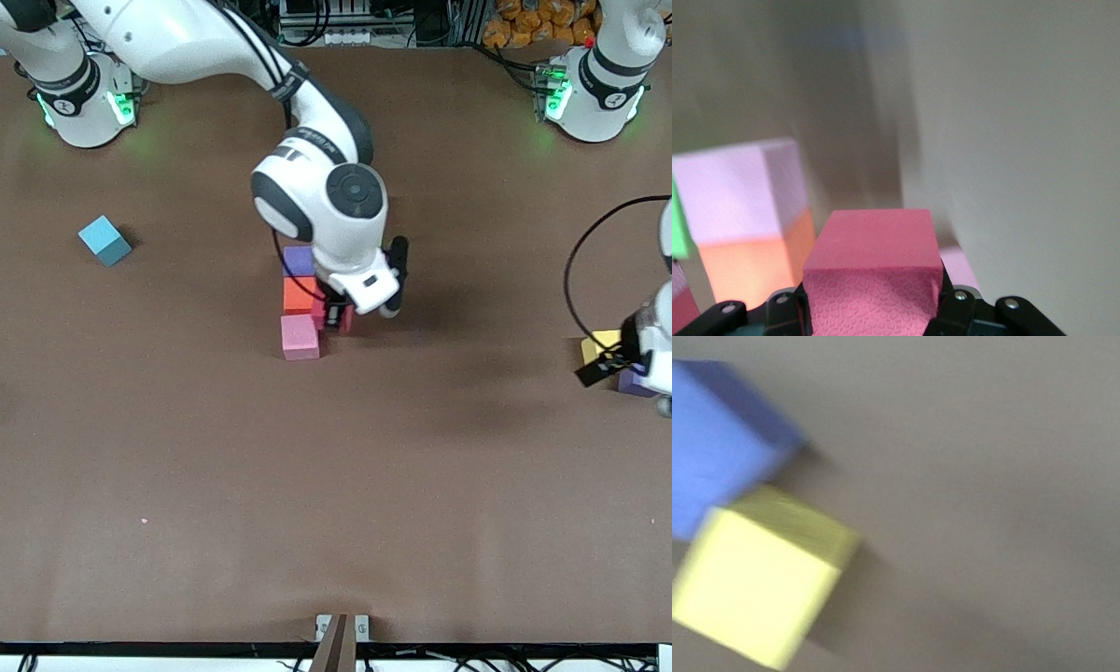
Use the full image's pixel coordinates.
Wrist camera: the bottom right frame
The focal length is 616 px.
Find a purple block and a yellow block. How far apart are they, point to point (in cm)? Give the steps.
Purple block: at (689, 447), depth ≈ 27.7 cm
Yellow block: at (761, 584), depth ≈ 28.9 cm
Difference across the image ≈ 7.0 cm
Depth difference = 28.9 − 27.7 = 1.2 cm
Total distance = √(difference across the image² + depth difference²) = √(7.0² + 1.2²) = 7.1 cm
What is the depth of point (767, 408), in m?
0.32
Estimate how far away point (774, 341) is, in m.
0.32
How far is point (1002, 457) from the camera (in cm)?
33.3
